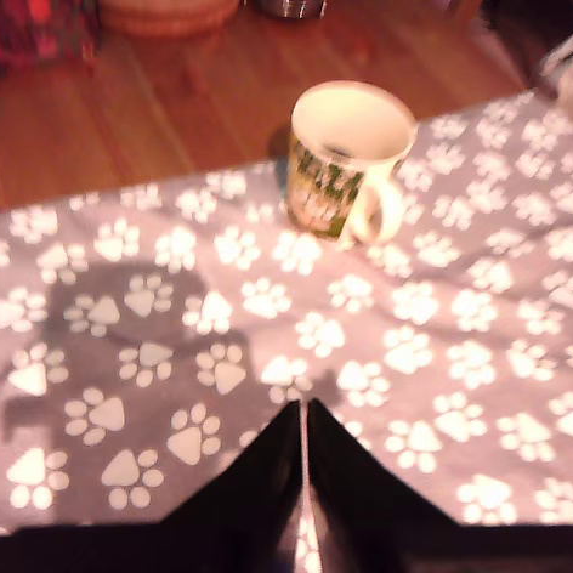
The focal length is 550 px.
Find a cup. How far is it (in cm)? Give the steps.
Pixel: (353, 132)
Edges: (341, 236), (358, 83)
Size in the image = √((358 − 341)² + (236 − 83)²) = 154 px
Physical size ≈ 10.8 cm
Depth = focal length × physical size ÷ size in the image = 550 × 10.8 ÷ 154 = 38.6 cm
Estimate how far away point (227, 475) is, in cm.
9.2
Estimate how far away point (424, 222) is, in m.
0.432
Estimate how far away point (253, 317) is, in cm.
36.1
